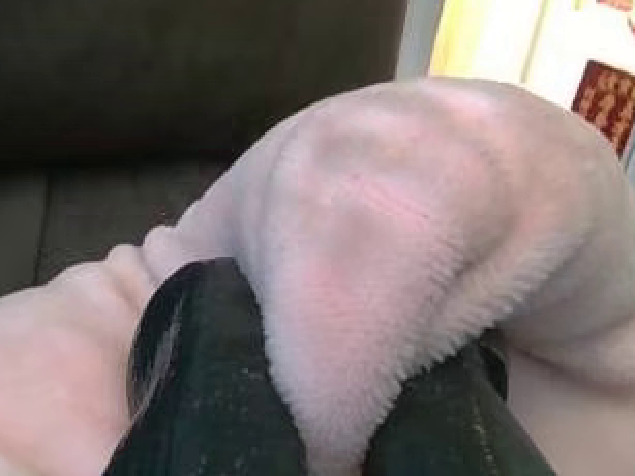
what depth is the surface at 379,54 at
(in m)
0.599
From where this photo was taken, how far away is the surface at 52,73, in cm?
44.4
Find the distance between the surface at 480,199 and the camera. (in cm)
7.4
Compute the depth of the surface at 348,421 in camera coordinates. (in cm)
6.4
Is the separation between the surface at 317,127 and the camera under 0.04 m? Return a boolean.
False
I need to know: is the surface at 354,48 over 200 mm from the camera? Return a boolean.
True
